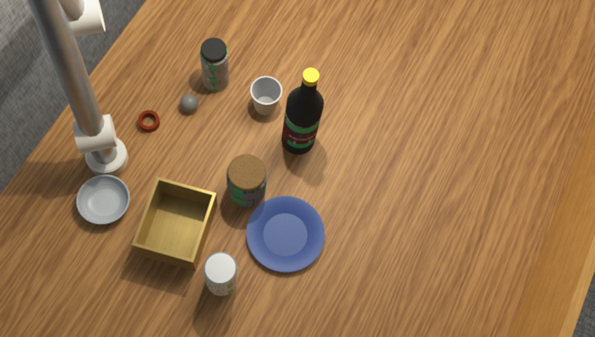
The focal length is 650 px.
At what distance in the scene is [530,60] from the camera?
5.309 ft

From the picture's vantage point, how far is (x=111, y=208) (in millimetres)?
1393

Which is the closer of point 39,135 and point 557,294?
point 557,294

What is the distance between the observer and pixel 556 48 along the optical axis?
64.43 inches

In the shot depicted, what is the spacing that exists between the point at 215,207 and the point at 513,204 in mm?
669

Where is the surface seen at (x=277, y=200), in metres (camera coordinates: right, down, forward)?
(-0.044, 0.070, 1.419)

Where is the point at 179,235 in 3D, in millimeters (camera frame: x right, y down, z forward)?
(-251, 142, 1385)

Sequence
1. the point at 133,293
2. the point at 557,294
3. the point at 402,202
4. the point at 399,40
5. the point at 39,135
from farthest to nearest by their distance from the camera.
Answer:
the point at 39,135, the point at 399,40, the point at 402,202, the point at 133,293, the point at 557,294

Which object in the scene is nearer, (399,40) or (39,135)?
(399,40)

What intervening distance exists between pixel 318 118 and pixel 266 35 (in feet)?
1.178

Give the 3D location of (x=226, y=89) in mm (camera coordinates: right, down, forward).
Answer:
(-166, -184, 1521)

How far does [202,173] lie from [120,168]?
17.6cm

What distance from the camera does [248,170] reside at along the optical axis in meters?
1.330

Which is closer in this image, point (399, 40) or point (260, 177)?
point (260, 177)

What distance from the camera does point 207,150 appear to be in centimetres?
146.3

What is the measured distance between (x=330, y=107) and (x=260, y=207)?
0.301 m

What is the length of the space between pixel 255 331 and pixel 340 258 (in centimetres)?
23.6

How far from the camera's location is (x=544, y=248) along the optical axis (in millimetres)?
1426

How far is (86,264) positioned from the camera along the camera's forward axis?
1.350 m

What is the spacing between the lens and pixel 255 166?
133.4 centimetres

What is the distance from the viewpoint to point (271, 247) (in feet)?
4.563

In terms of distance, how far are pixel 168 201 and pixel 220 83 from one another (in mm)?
292

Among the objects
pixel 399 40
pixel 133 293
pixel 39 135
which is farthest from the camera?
pixel 39 135
